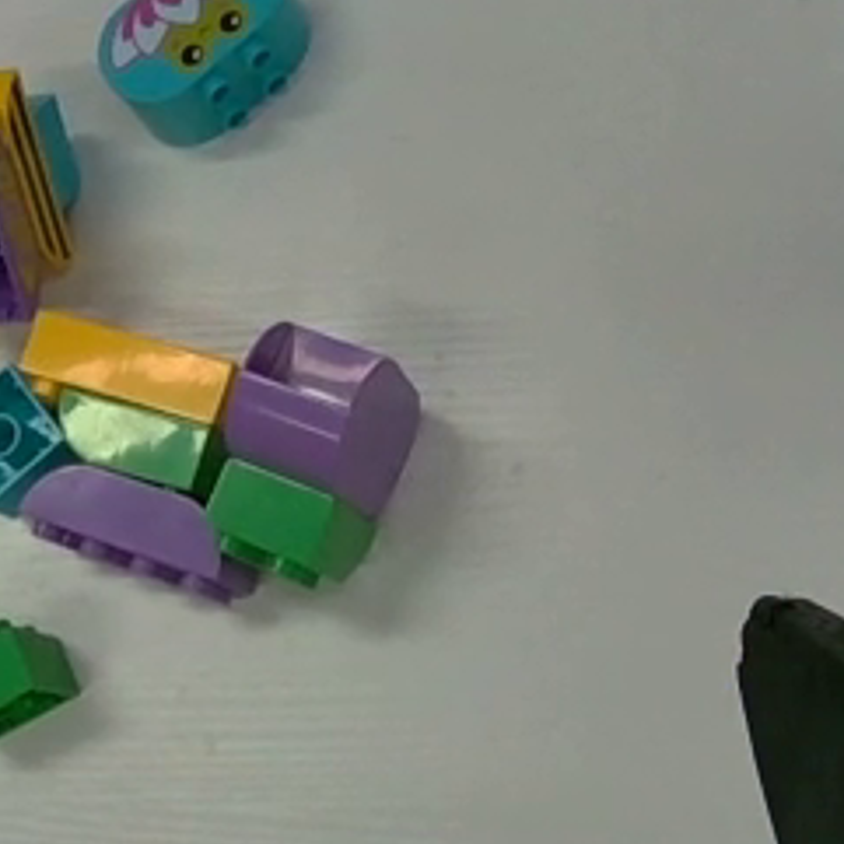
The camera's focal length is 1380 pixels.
> How far should the jaws open to grab the small green brick at <274, 523>? Report lengths in millimeters.
23 millimetres
> To grasp the purple brick at <320, 411>, what opening width is needed? Report lengths in millimeters.
36 millimetres
> How far apart are the small teal square at <1, 436> and the small green brick at <274, 523> in real space, point to point? Report lengths in millimeters.
105 millimetres
> What's the camera's distance to the purple brick at <320, 411>? Report lengths in millimeters.
338 millimetres
